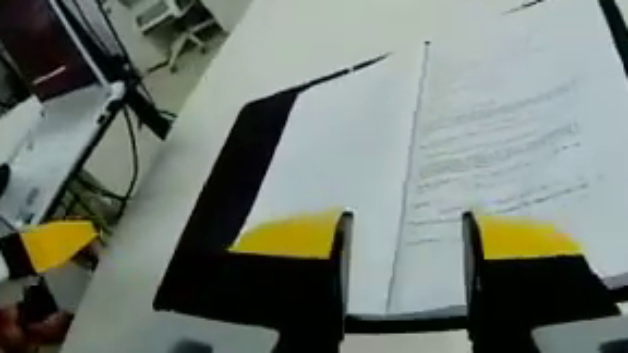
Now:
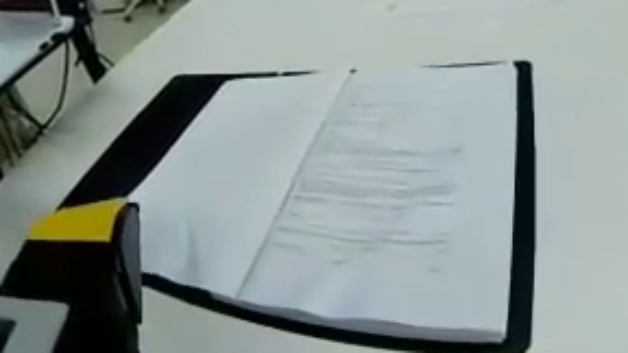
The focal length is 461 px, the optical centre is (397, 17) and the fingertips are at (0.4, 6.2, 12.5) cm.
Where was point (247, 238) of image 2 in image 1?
[378, 246]
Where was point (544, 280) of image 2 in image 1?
out of view
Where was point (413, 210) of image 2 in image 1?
[543, 161]
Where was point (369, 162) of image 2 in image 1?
[481, 126]
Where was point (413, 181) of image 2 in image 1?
[533, 132]
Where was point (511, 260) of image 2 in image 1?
out of view
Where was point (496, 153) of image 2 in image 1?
[606, 77]
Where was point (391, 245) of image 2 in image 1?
[533, 205]
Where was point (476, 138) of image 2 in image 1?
[581, 67]
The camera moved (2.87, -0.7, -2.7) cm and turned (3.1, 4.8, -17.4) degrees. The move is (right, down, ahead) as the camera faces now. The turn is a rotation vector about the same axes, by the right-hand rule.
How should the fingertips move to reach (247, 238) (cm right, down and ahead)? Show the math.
Same point in image 1: (378, 246)
Lens distortion: too large to triangulate
Depth by eye ~ 32.3 cm
Right of the camera ~ -12.0 cm
Down from the camera ~ 17.7 cm
Offset = (right, down, depth) - fingertips = (-12.0, 17.7, 32.3) - (0.4, 6.2, 12.5) = (-12.4, 11.5, 19.8) cm
Between the fingers? no
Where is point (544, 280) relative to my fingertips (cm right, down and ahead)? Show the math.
Same point in image 1: out of view, so can't triangulate
Depth by eye ~ 25.6 cm
Right of the camera ~ 9.6 cm
Down from the camera ~ 17.3 cm
Offset = (right, down, depth) - fingertips = (9.6, 17.3, 25.6) - (0.4, 6.2, 12.5) = (9.2, 11.1, 13.1) cm
Between the fingers? no
